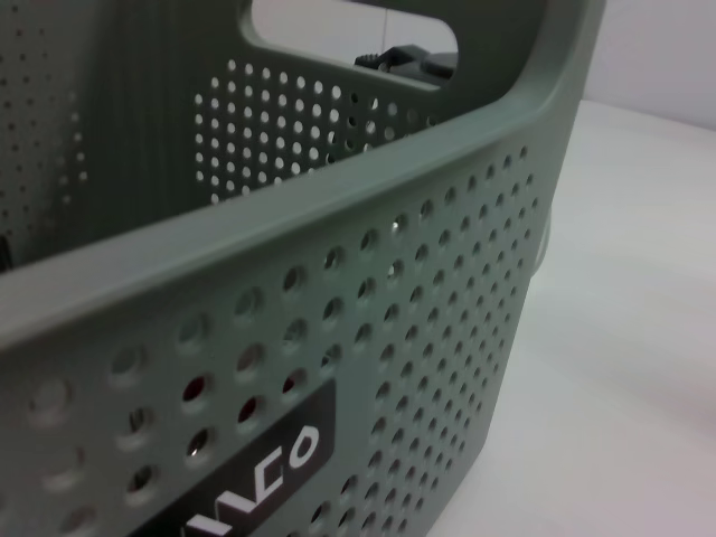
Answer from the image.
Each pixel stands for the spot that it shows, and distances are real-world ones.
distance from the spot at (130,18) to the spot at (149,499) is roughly 0.291 m
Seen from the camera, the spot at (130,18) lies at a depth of 0.332 m.
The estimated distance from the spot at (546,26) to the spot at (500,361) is 0.118 m.
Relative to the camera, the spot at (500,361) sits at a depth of 0.237 m.
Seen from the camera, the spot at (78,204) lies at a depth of 0.356 m.
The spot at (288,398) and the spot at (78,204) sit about 0.277 m from each other.
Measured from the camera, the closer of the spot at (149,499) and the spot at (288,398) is the spot at (149,499).
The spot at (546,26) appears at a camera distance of 0.158 m.
